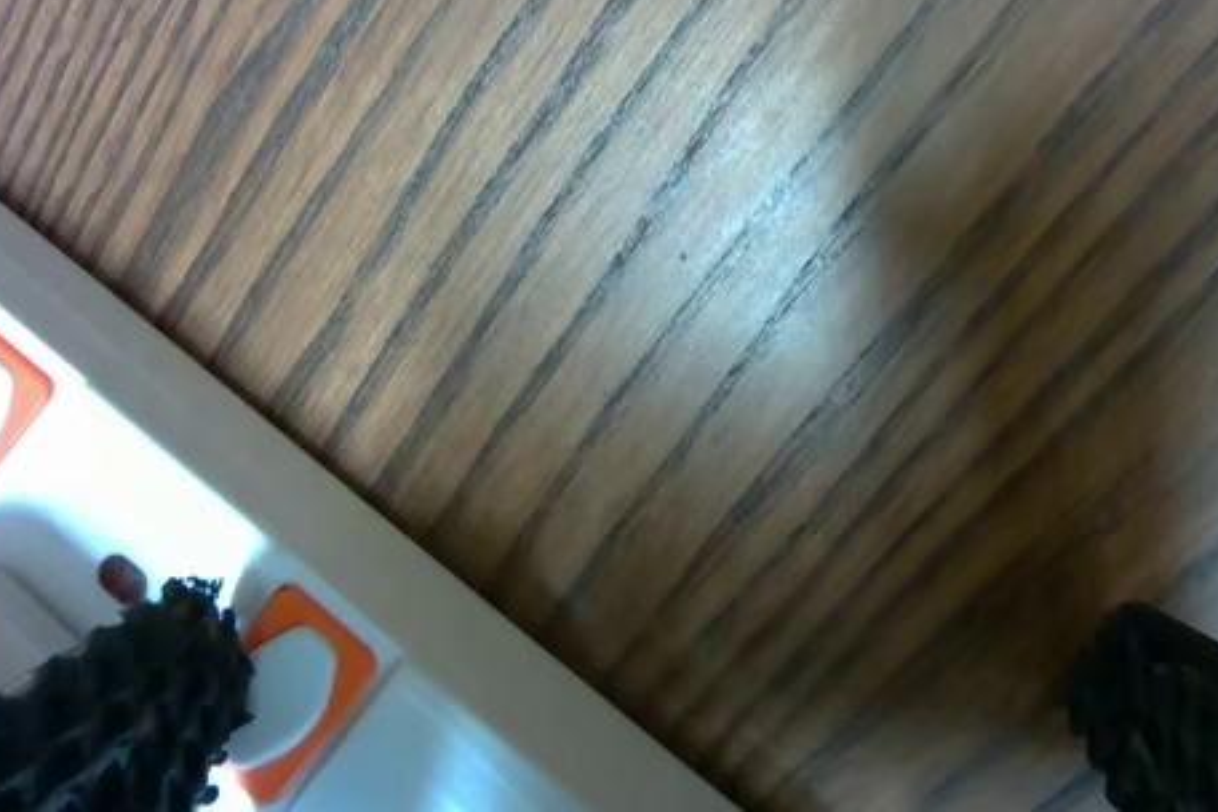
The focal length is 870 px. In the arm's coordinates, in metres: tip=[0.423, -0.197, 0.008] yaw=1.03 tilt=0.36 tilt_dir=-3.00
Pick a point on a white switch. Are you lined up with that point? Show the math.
White switch: at (295, 661)
Spot straight below the gripper: (710, 581)
Error right in the picture ≈ -0.045 m
Error up in the picture ≈ -0.006 m
Picture right, in the arm's axes = (cos(yaw), sin(yaw)) = (cos(1.03), sin(1.03)) = (0.515, 0.857)
Picture up, in the arm's axes = (-sin(yaw), cos(yaw)) = (-0.857, 0.515)
Move = error right * picture right + error up * picture up = -0.045 * (0.515, 0.857) + (-0.006) * (-0.857, 0.515) = (-0.018, -0.042) m
New position = tip + move = (0.423, -0.197) + (-0.018, -0.042) = (0.405, -0.239) m
Length of the move = sqrt((-0.018)^2 + (-0.042)^2) = 0.046 m
Lined up (within 0.02 m)? 0.046 >= 0.02, so no
